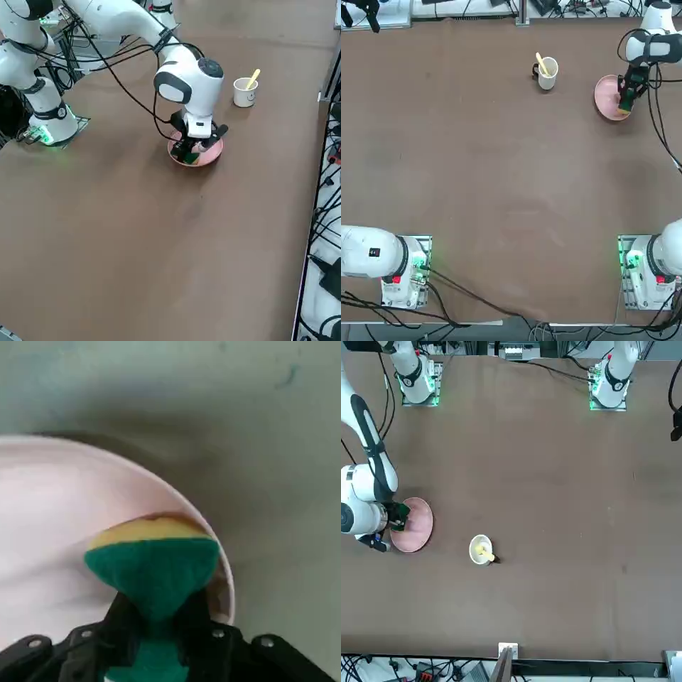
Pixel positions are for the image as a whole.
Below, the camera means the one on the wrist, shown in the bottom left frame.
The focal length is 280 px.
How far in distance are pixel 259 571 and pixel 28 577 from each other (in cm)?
14.1

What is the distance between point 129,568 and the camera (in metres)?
0.131

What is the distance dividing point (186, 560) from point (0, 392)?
0.116 metres

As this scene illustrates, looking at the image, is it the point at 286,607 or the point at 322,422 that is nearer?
the point at 322,422

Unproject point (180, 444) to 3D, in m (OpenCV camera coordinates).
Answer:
(0.005, -0.035, 0.142)

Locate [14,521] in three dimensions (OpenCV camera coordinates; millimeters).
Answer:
(-84, 5, 150)

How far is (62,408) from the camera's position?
13.3 centimetres

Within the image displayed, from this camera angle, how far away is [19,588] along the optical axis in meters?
0.166

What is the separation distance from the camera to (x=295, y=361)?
0.130 metres

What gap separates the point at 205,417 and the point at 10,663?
127 millimetres

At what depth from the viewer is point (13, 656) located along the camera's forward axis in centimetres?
8.9

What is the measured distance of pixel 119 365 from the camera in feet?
0.418

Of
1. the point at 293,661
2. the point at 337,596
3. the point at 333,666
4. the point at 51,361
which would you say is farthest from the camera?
the point at 333,666

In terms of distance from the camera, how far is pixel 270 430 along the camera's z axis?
141 mm

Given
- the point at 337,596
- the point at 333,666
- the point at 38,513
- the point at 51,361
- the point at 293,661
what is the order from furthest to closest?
the point at 333,666, the point at 337,596, the point at 38,513, the point at 51,361, the point at 293,661

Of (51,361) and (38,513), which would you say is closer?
(51,361)

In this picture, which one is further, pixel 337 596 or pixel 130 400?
pixel 337 596

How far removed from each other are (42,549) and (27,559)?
0.012 m

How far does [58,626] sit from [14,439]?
120mm

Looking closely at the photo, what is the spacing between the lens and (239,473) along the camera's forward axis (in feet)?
0.489

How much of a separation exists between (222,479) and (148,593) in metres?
0.071

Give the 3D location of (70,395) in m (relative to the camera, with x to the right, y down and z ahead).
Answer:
(-0.047, -0.055, 0.131)

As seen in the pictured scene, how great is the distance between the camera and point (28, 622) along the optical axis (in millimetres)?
175
